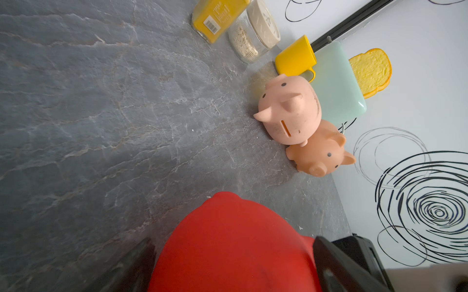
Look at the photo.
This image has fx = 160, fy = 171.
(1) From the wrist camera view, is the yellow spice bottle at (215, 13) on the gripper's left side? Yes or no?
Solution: Yes.
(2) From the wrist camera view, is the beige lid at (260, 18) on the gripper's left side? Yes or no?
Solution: No.
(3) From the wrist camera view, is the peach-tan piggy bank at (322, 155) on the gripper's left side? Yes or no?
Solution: No.
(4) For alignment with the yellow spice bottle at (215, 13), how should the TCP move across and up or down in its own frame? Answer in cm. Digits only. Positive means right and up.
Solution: -2.3, 14.1
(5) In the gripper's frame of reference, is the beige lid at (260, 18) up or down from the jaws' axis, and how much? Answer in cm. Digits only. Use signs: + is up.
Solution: 14.5
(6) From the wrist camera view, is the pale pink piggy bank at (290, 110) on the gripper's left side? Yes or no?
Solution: No.
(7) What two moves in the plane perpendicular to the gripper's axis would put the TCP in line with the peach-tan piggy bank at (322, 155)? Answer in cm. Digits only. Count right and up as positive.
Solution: 17.0, -6.4
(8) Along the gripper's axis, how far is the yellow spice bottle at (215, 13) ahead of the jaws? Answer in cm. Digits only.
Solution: 21.7
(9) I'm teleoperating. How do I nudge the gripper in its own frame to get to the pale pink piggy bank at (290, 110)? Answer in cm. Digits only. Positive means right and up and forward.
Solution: 8.9, 2.2, 18.8
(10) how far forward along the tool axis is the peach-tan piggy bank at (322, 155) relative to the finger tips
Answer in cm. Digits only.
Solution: 20.6
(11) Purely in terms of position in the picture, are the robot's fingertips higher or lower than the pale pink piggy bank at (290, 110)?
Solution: Lower.
